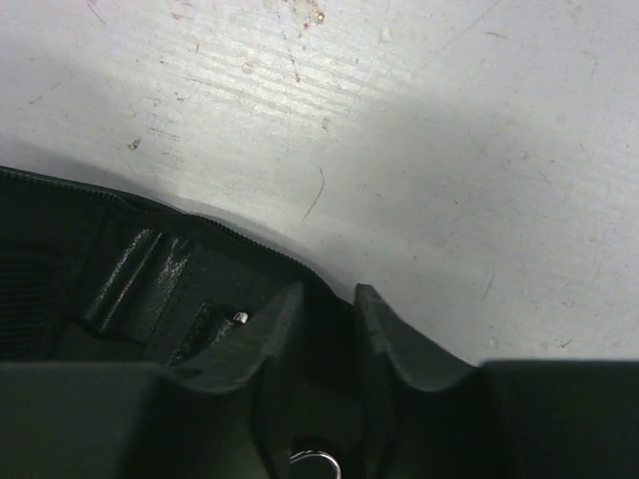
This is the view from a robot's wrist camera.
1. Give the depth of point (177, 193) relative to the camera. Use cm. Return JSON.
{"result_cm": 15}
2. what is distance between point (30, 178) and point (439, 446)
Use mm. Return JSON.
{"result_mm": 127}
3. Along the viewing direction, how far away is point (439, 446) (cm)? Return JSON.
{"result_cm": 5}
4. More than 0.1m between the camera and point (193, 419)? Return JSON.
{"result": false}
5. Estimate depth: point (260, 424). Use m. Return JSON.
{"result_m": 0.07}
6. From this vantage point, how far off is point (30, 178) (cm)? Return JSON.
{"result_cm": 12}
